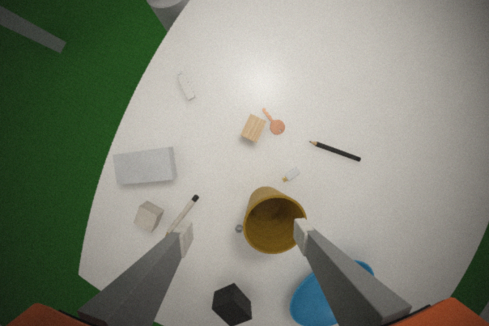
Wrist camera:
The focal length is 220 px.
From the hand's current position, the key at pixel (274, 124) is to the right.
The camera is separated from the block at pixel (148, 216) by 31.5 centimetres.
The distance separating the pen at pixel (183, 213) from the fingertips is 23.3 centimetres.
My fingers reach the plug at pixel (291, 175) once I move 7.8 centimetres right, 0.6 centimetres up and 20.7 centimetres forward.
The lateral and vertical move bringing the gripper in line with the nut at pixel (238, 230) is 0.7 centimetres left and 9.0 centimetres down.
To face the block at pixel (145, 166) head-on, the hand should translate 15.4 centimetres left and 2.2 centimetres up.
